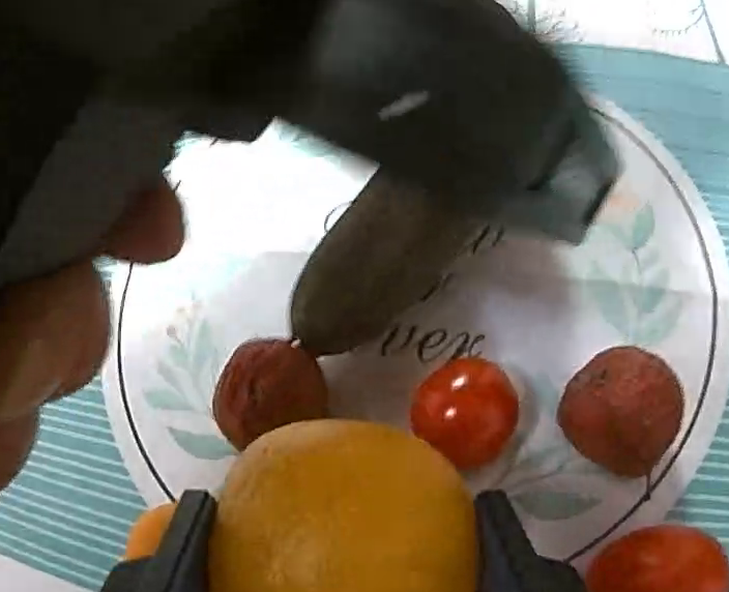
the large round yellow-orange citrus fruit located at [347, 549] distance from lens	9.9 cm
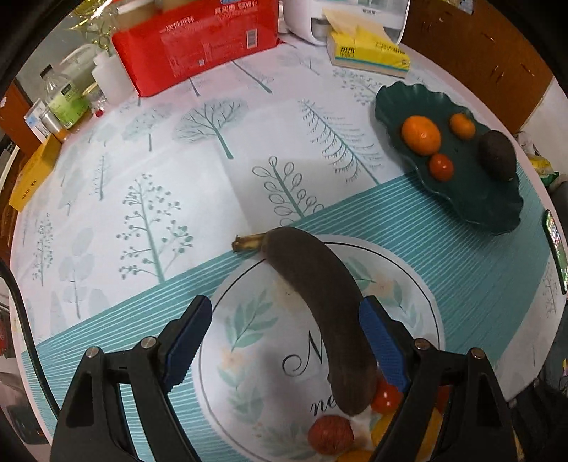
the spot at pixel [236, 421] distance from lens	11.8 cm
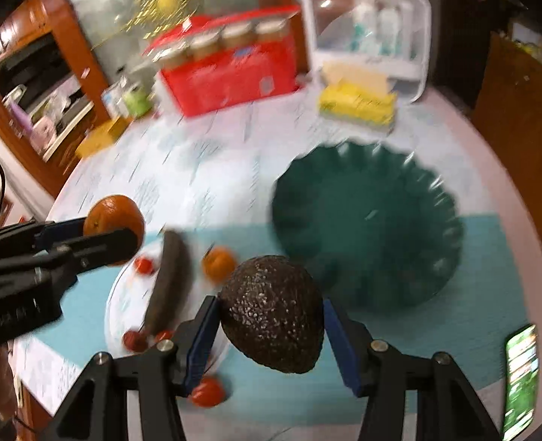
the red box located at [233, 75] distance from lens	40.7 cm
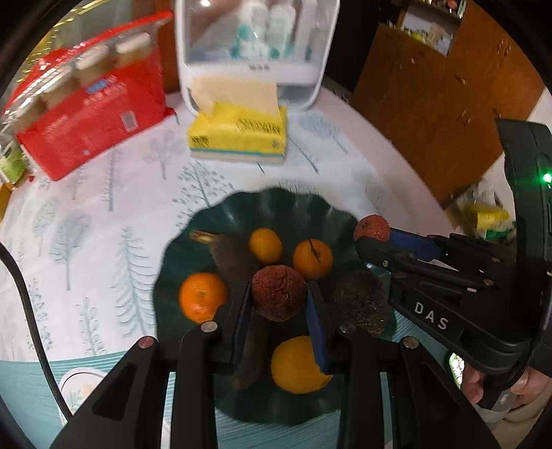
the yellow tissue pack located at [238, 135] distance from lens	24.4 cm
